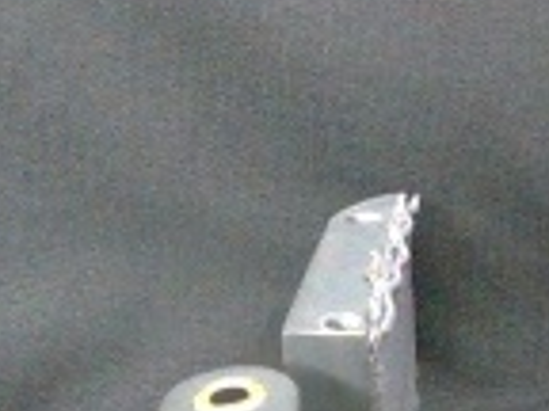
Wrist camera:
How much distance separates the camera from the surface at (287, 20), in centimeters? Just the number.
11.5
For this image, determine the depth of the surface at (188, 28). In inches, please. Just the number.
4.7
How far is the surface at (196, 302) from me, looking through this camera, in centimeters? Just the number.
11.0
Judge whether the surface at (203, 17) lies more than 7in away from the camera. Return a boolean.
False
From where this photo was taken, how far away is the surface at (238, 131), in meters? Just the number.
0.115
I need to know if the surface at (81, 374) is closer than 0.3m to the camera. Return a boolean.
True
